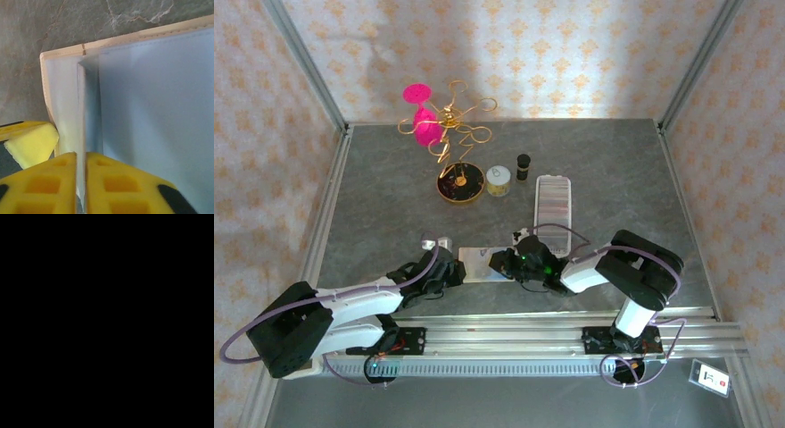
Measured at the fingertips, my distance to the thin pale blue sheet at pixel (88, 111) is three centimetres.
